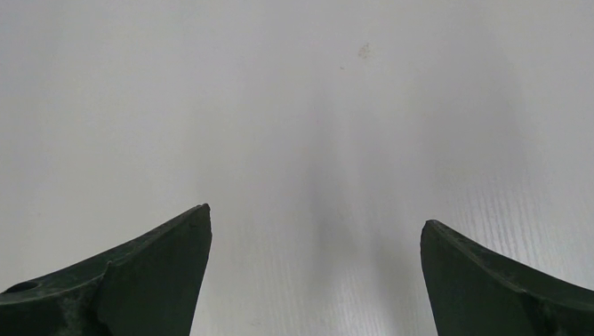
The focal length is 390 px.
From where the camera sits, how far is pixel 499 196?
247 millimetres

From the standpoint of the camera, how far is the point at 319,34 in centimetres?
30.9

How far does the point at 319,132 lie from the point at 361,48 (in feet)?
0.24

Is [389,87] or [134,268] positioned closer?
[134,268]

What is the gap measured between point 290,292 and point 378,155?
4.66 inches

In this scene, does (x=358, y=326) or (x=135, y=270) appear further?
(x=358, y=326)

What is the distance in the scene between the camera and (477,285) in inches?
3.56

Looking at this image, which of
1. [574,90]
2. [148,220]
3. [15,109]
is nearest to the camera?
[574,90]

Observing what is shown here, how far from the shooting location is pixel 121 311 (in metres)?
0.09

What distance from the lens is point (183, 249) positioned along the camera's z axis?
0.12m

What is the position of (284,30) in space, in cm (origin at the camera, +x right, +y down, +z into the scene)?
(-0.9, -11.2, 31.9)

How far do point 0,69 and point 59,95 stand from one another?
0.281 feet

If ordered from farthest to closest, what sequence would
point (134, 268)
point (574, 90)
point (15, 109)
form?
point (15, 109) → point (574, 90) → point (134, 268)

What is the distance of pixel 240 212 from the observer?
299 millimetres

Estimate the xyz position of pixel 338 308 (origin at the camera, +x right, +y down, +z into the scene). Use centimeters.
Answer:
(2.9, 9.9, 26.4)

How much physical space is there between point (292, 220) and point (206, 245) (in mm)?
140

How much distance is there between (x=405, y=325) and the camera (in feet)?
0.81

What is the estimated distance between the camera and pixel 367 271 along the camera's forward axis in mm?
263

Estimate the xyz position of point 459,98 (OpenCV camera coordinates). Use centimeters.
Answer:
(11.5, -4.9, 26.8)

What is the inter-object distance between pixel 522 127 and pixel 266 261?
20.3cm

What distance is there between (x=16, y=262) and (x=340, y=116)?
317mm

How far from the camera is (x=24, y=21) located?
409mm
